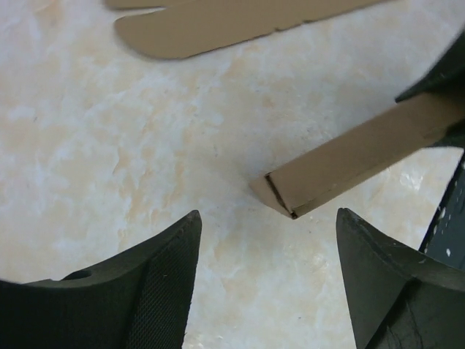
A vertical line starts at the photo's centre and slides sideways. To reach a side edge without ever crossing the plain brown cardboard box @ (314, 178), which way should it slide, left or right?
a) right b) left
b
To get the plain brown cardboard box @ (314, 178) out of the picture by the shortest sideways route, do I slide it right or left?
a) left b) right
b
